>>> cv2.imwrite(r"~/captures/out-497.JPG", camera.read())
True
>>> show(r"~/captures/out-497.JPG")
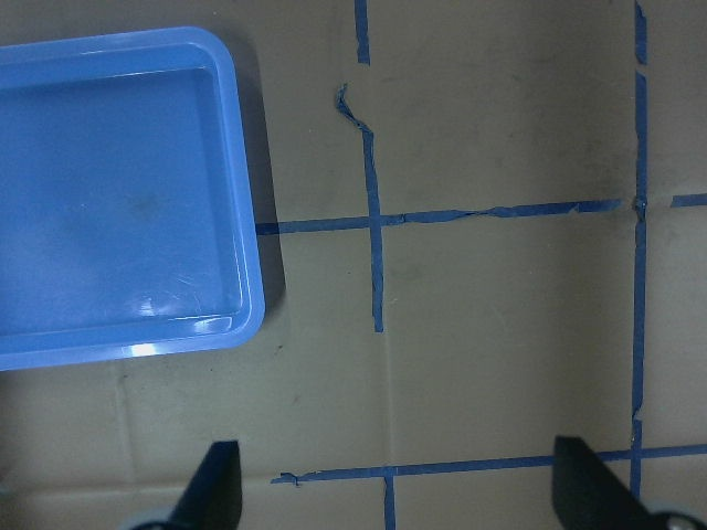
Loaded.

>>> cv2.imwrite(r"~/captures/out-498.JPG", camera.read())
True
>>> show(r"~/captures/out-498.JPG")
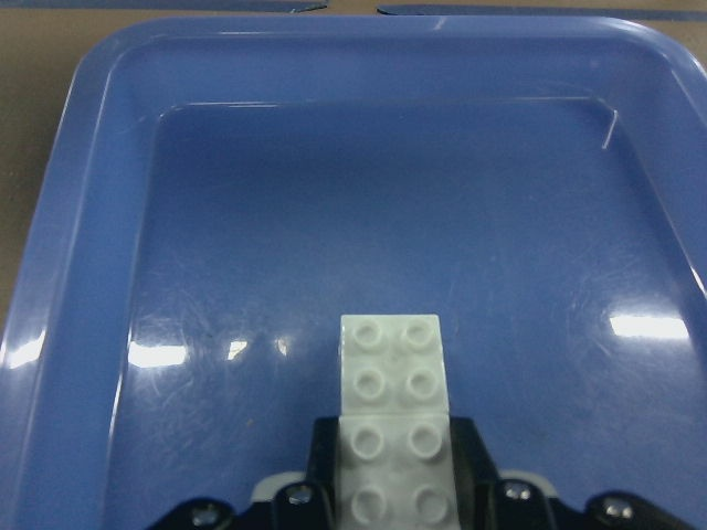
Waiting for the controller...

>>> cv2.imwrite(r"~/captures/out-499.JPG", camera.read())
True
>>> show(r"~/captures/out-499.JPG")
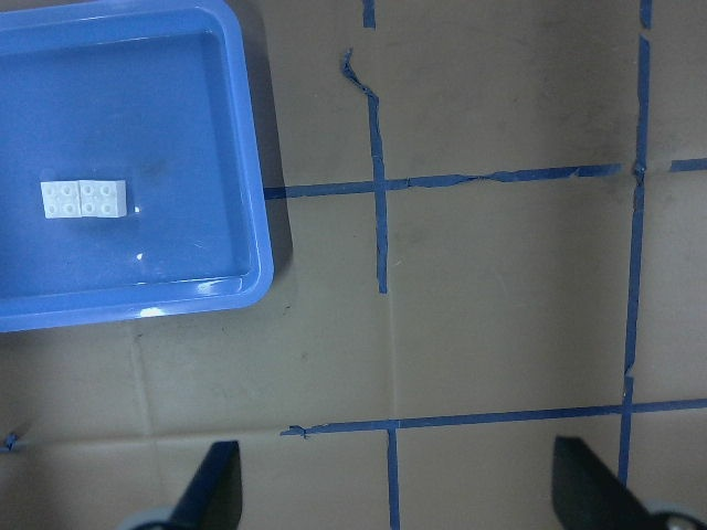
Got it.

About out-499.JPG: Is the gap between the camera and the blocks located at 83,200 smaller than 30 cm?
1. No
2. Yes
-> 1
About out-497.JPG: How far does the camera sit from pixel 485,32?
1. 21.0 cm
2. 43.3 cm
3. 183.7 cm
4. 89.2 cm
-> 2
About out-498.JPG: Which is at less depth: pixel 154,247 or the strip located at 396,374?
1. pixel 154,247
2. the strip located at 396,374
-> 2
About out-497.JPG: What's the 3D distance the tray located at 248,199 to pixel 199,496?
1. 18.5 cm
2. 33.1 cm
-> 2
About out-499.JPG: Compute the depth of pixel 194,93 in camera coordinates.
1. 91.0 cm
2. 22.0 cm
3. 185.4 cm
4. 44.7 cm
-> 4
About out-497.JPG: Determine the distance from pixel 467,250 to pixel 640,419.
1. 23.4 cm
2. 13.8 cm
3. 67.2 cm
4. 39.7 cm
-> 1
